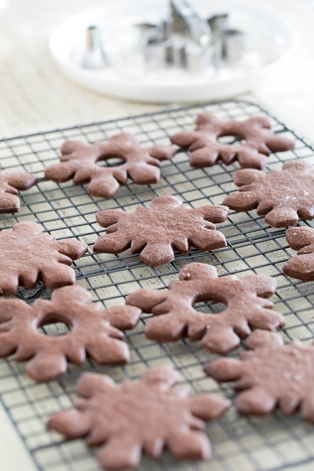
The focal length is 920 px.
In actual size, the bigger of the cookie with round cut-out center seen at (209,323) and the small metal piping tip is the cookie with round cut-out center.
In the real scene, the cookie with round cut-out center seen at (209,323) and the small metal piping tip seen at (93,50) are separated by thirty-seven centimetres, point to point.
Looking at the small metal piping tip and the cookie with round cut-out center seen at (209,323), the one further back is the small metal piping tip.
